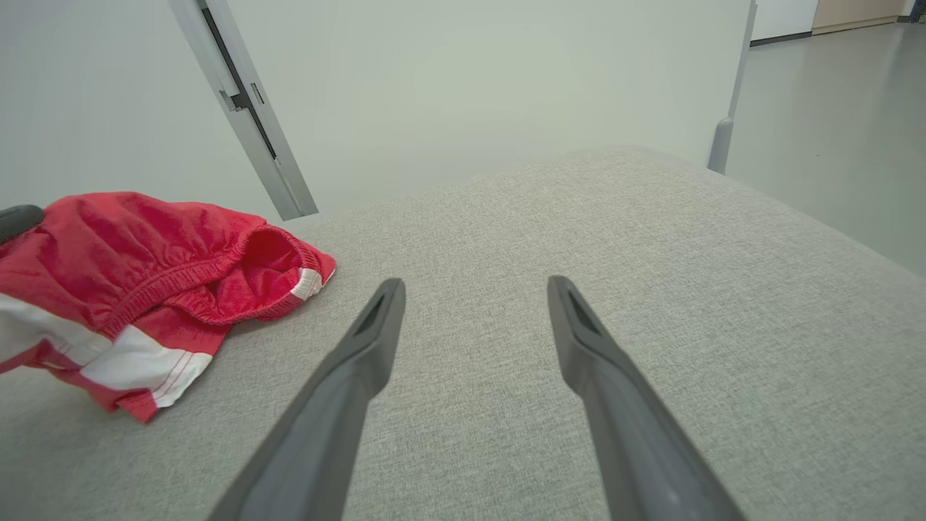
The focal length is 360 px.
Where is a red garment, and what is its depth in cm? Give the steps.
Position in the image: (136, 273)
Edge pixels: (128, 411), (180, 203)
Size in the image = sqrt((180 - 128)**2 + (411 - 203)**2) = 214 px
Real size ~ 13.8 cm
Distance from the camera = focal length * real size / size in the image = 360 * 13.8 / 214 = 23.2 cm
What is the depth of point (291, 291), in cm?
25.3
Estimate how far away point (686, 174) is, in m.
0.362
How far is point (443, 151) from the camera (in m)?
0.714
